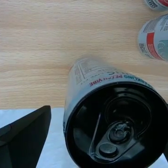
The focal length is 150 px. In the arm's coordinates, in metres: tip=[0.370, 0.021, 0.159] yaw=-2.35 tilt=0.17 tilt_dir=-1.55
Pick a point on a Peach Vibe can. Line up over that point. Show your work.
Peach Vibe can: at (114, 119)
Going straight down, the gripper lands at: (98, 111)
Gap right in the picture ≈ 0.004 m
Gap up in the picture ≈ 0.004 m
Picture right, in the arm's axes = (cos(yaw), sin(yaw)) = (cos(-2.35), sin(-2.35)) = (-0.703, -0.711)
Picture up, in the arm's axes = (-sin(yaw), cos(yaw)) = (0.711, -0.703)
Move = gap right × picture right + gap up × picture up = 0.004 × (-0.703, -0.711) + 0.004 × (0.711, -0.703) = (0.000, -0.006) m
Target = tip + move = (0.370, 0.021) + (0.000, -0.006) = (0.370, 0.015) m
Length of the move = √(0.000² + (-0.006)²) = 0.006 m
Lined up already (within 0.02 m)? 0.006 < 0.02, so yes
